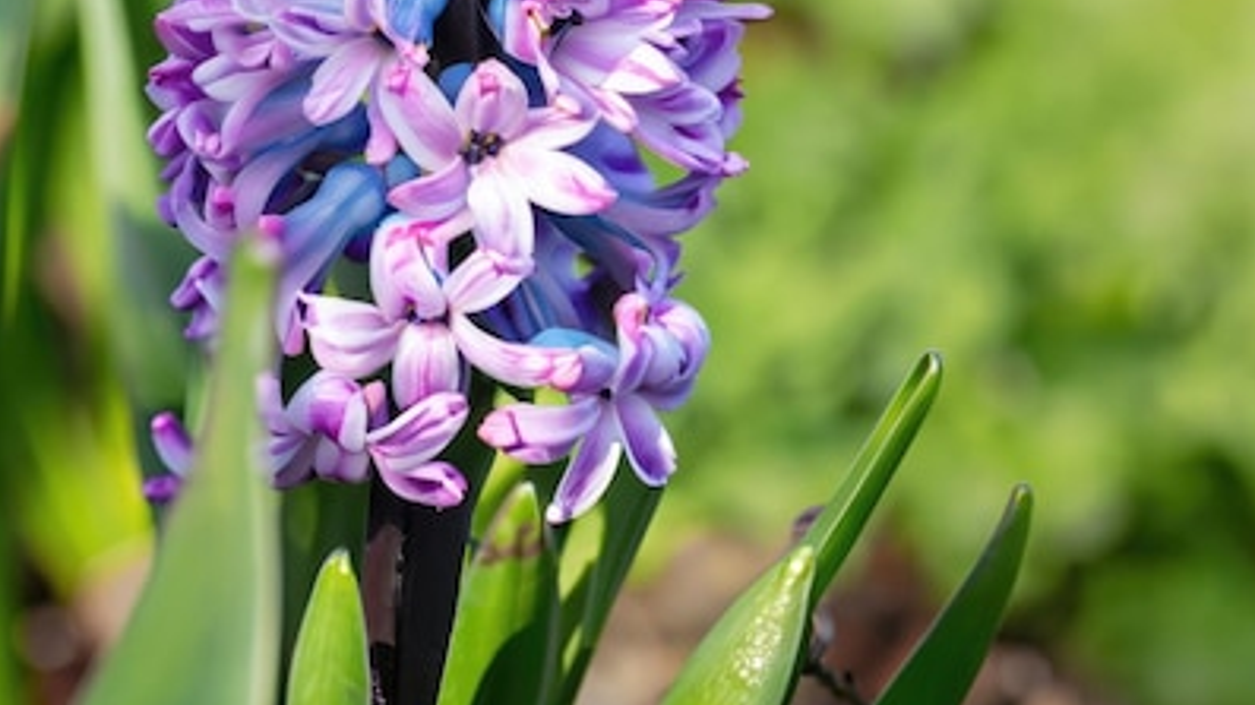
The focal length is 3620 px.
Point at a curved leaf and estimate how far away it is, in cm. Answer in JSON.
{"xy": [870, 472], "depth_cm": 50.0}
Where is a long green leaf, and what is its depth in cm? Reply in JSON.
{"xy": [112, 109], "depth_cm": 59.5}
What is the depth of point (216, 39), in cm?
47.8
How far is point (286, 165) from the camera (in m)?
0.483
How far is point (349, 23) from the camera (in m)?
0.473
